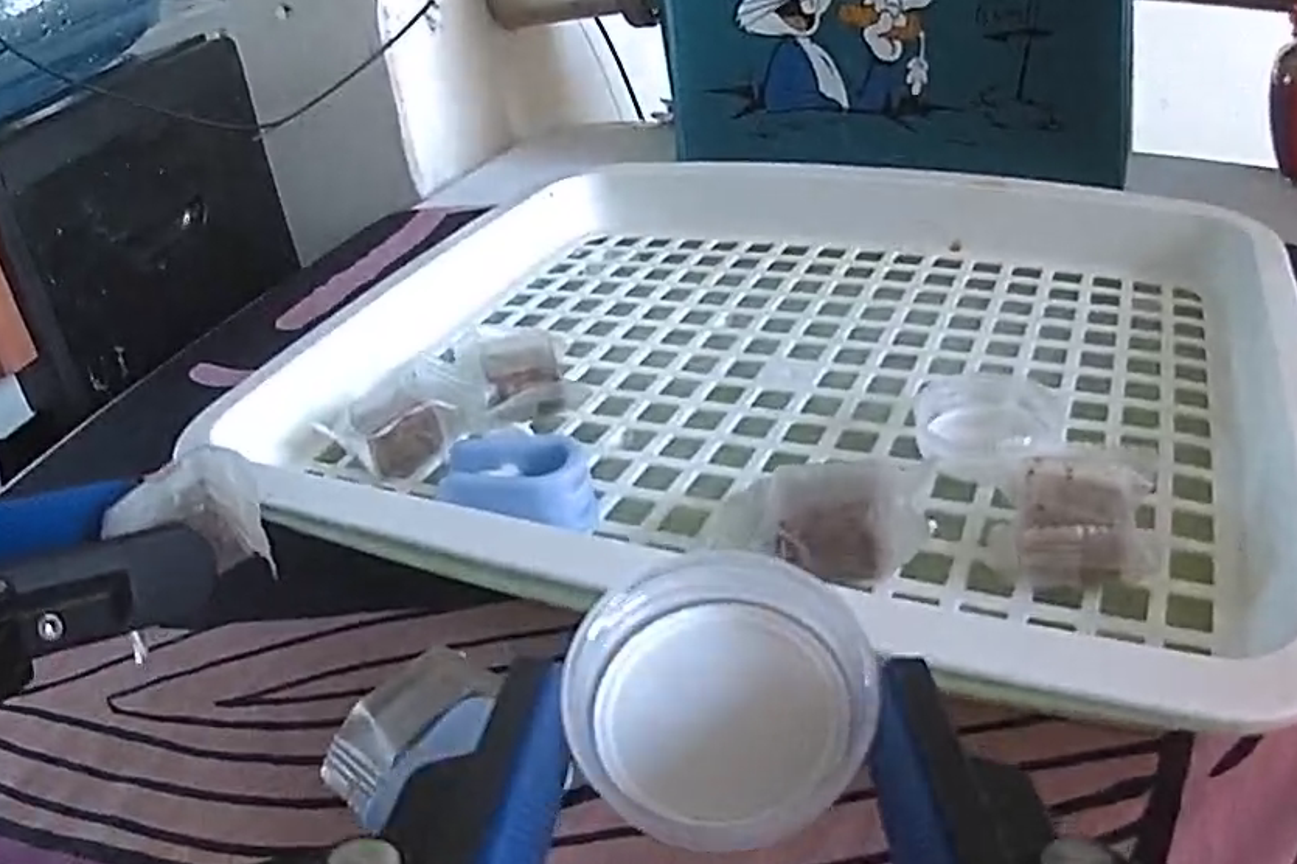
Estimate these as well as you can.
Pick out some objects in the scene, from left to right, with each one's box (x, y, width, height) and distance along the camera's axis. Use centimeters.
blue plastic ring: [438, 430, 160, 100], 24.6 cm
clear plastic bag: [454, 325, 133, 104], 28.3 cm
clear plastic bag: [707, 458, 220, 128], 20.5 cm
clear plastic bag: [994, 452, 165, 139], 19.7 cm

